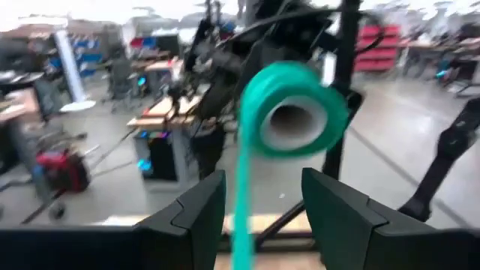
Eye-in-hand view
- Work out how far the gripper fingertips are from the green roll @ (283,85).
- 42 millimeters.
